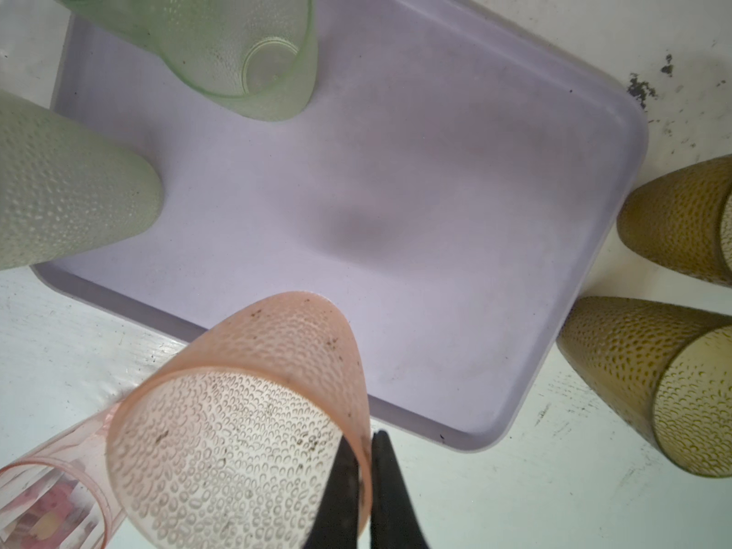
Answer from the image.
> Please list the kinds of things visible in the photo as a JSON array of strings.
["tray", "green tumblers", "pink tumblers", "brownish-yellow tumblers", "dark gripper"]
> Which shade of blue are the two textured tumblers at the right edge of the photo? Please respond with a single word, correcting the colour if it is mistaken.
Amber
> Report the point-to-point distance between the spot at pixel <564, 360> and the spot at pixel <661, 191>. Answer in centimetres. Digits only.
12.8
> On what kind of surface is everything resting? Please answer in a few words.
A worn, whitish surface
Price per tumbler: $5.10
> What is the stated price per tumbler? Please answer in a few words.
$5.10 per tumbler
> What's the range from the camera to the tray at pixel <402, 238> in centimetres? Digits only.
22.6
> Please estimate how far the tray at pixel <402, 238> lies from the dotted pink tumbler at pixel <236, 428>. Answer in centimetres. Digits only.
15.2
